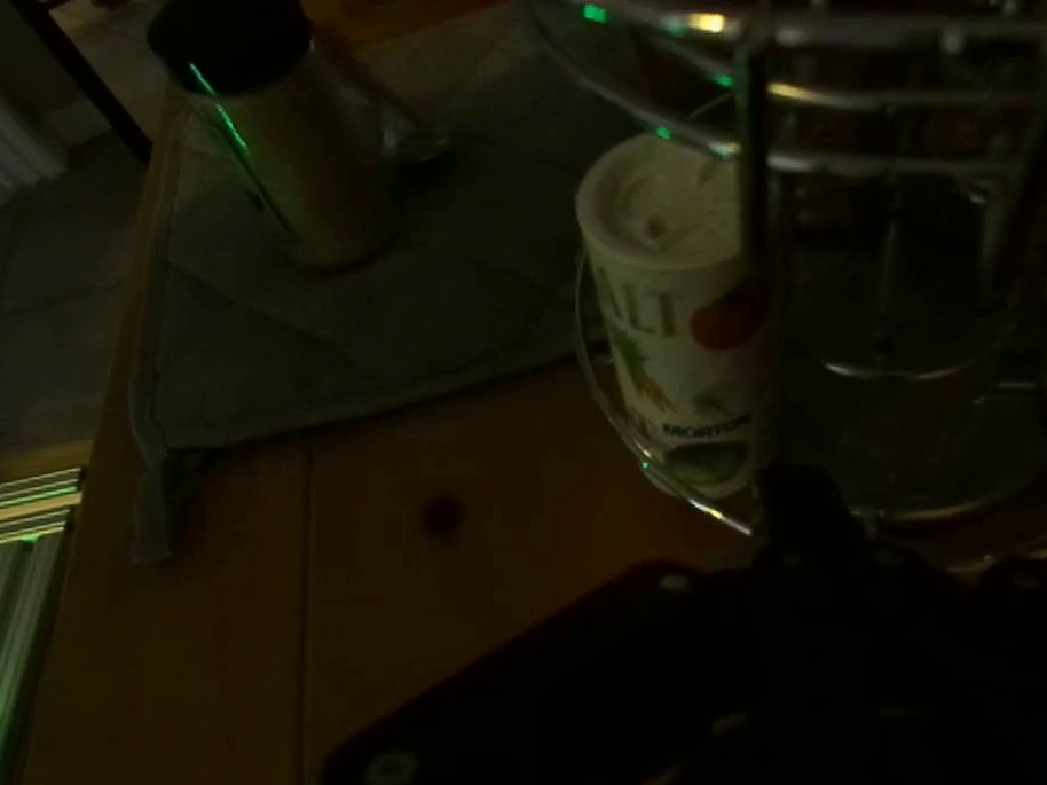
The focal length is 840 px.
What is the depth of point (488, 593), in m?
0.24
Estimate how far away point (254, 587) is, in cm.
25.0
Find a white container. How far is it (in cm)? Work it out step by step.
Pixel: (689, 313)
Edges: (607, 334), (772, 294)
Apparent size = sqrt((772 - 607)^2 + (334 - 294)^2) = 170 px
Actual size: about 3.5 cm
Distance = focal length * actual size / apparent size = 840 * 3.5 / 170 = 17.3 cm
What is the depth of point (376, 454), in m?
0.27
